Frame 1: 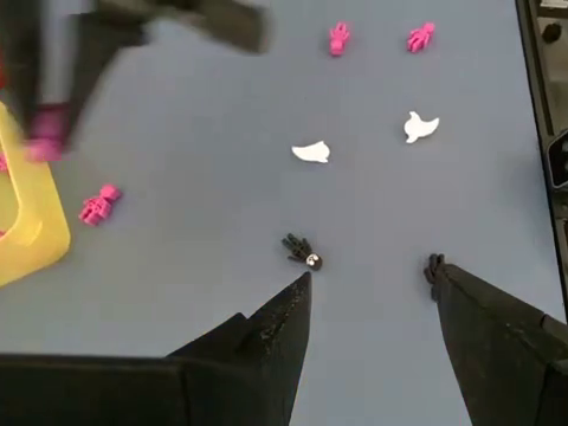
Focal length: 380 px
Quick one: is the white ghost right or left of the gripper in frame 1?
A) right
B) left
A)
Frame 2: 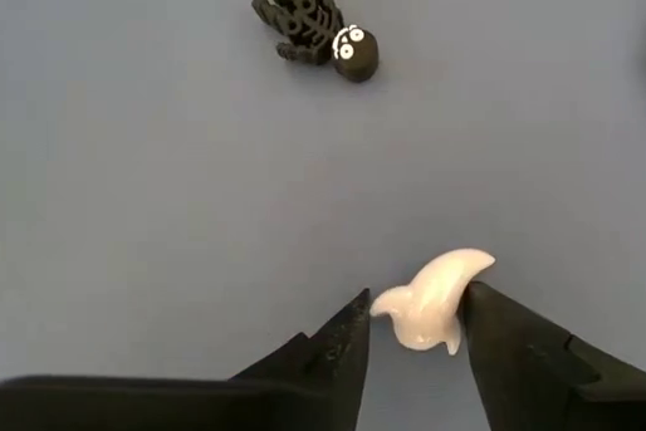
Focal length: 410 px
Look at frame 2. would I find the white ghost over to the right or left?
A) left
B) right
B)
